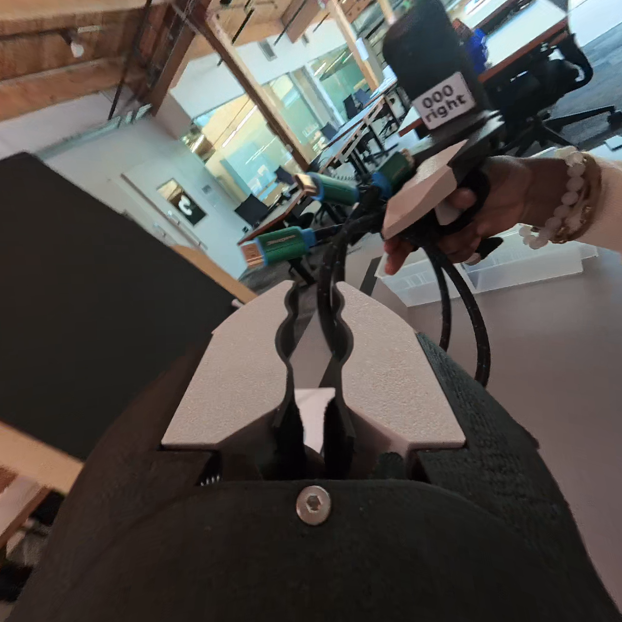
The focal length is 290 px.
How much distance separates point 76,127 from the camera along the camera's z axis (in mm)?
4029

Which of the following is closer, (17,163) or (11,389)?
(11,389)

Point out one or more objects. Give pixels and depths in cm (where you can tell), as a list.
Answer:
- clear plastic bin [493,272]
- grey table [553,335]: 35.2 cm

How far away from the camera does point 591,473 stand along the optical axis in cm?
24.9

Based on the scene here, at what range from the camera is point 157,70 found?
433.9cm

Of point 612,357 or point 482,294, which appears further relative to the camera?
point 482,294

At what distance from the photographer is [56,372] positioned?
13.19 inches

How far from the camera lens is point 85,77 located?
3787 millimetres

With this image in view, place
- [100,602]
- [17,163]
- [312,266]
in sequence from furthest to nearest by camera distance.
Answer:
1. [312,266]
2. [17,163]
3. [100,602]

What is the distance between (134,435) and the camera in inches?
2.60

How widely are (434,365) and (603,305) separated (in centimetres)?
40.7

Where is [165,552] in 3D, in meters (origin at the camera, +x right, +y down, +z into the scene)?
(-0.022, 0.037, 0.045)

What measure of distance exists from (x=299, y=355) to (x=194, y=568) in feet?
2.209

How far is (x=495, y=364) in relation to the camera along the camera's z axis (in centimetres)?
37.3

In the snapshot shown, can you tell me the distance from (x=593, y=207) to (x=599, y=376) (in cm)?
18.3

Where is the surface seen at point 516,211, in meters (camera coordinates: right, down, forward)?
(0.165, -0.081, 0.227)

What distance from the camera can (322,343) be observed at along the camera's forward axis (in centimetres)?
68.4

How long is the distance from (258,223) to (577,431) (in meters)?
2.890
